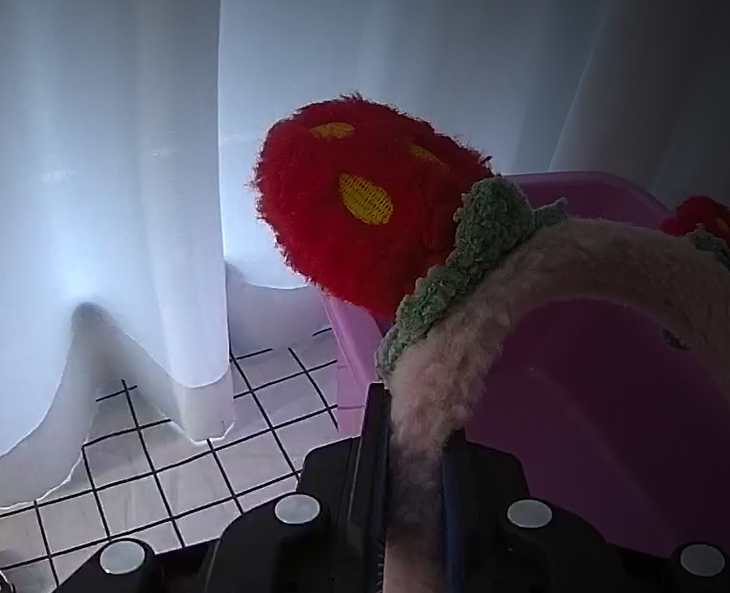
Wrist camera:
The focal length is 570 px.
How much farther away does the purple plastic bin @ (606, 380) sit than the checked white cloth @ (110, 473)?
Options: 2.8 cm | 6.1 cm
6.1 cm
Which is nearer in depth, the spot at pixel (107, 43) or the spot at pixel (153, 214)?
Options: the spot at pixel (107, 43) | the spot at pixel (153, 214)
the spot at pixel (107, 43)
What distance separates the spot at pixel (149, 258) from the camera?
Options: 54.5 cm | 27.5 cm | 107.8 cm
27.5 cm
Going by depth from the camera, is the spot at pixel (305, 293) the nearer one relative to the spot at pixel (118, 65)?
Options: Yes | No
No
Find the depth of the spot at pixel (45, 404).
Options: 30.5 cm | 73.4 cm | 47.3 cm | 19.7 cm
30.5 cm
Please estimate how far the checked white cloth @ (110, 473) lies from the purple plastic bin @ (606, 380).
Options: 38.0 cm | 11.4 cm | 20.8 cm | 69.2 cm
38.0 cm
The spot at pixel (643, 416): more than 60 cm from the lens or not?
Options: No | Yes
No
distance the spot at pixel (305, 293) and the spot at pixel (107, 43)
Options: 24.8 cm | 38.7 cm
24.8 cm
